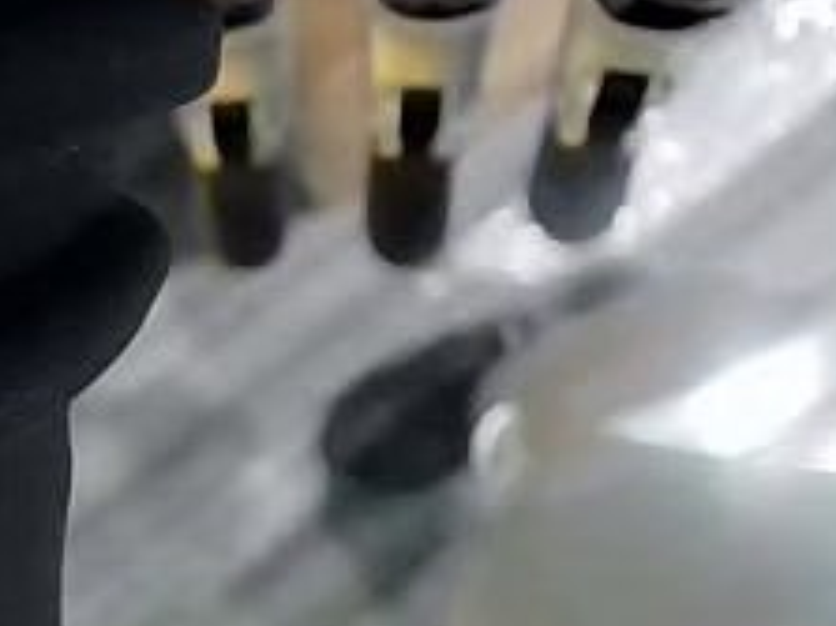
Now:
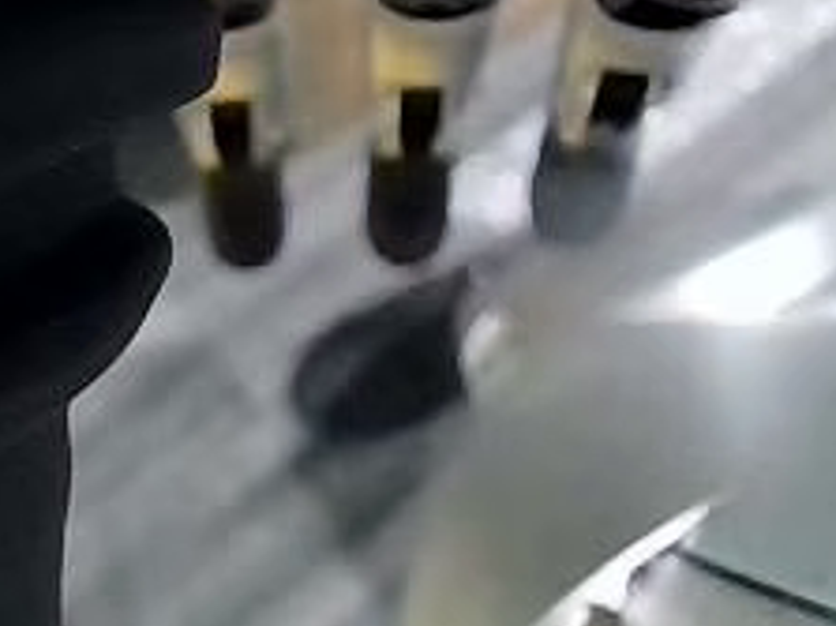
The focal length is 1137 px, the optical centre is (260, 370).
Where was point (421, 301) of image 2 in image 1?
[447, 354]
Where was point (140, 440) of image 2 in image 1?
[170, 497]
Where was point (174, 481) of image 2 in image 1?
[204, 537]
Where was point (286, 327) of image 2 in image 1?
[314, 382]
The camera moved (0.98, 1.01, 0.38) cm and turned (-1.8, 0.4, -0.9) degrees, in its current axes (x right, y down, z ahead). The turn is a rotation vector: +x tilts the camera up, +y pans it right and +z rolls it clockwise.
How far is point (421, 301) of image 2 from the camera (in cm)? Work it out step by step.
Match in image 1: (447, 354)
Lens distortion: small
With the camera's turn undone = (447, 354) rotated by (1.8, -0.4, 0.9) degrees = (440, 321)
Parallax in y = 321 - 301 = 20 px
Pixels from centre = 321 - 370 = -49 px
Depth = (focal length * move down - pixels from centre * move ahead) / parallax = (1137 * 1.01 - (-49) * 0.38) / 20 = (1148.37 - (-18.62)) / 20 = 1166.99 / 20 = 58.3 cm
